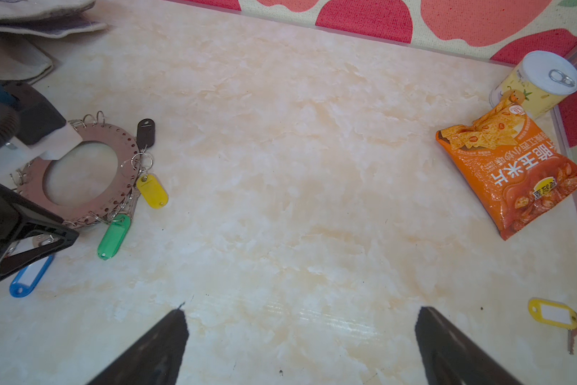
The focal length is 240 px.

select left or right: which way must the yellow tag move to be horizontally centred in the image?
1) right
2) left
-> 1) right
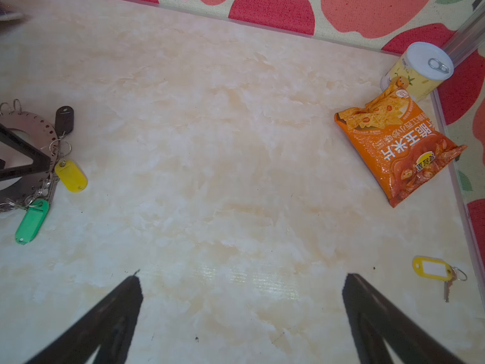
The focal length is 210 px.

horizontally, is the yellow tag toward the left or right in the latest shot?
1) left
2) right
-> 2) right
